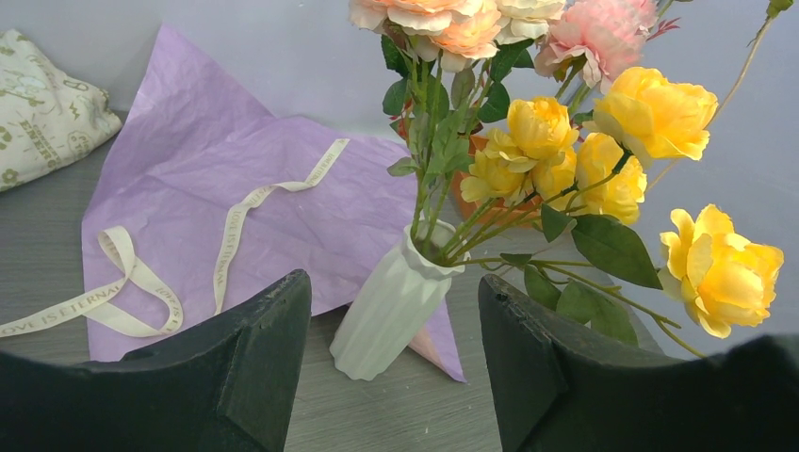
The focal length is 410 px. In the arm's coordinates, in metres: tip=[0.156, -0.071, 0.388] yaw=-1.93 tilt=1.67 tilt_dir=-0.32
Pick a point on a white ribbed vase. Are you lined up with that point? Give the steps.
White ribbed vase: pixel (391, 306)
Spot straight below the gripper: below the image
Error right in the image ≈ 0.084 m
Error up in the image ≈ 0.148 m
Image right, in the arm's axes = (cos(yaw), sin(yaw)) = (cos(-1.93), sin(-1.93)) = (-0.352, -0.936)
Image up, in the arm's axes = (-sin(yaw), cos(yaw)) = (0.936, -0.352)
Move = error right × image right + error up × image up = 0.084 × (-0.352, -0.936) + 0.148 × (0.936, -0.352) = (0.109, -0.131) m
New position = tip + move = (0.156, -0.071) + (0.109, -0.131) = (0.265, -0.202) m
Distance to move = √(0.109² + (-0.131)²) = 0.170 m
Lined up (within 0.02 m)? 0.170 ≥ 0.02, so no
